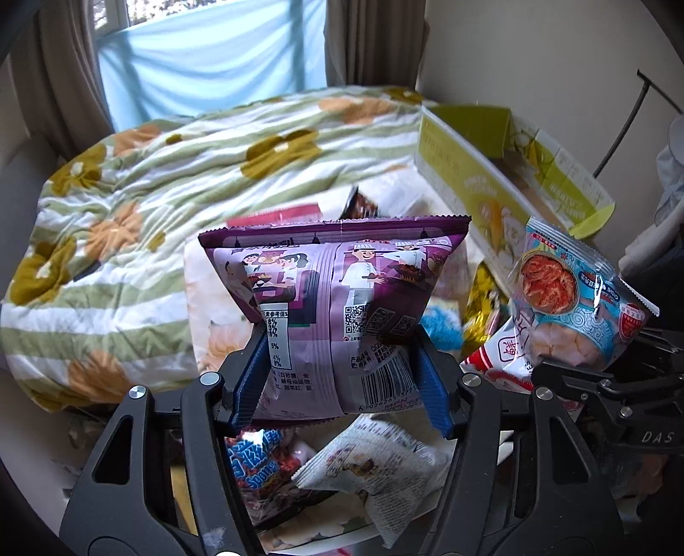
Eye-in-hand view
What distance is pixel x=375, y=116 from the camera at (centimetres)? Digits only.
97.5

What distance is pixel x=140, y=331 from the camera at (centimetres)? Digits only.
47.9

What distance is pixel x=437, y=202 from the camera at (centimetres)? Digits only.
42.7

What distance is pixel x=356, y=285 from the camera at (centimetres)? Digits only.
8.9

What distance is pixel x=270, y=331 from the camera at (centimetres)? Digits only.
9.3

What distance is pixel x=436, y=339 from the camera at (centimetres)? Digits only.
21.5

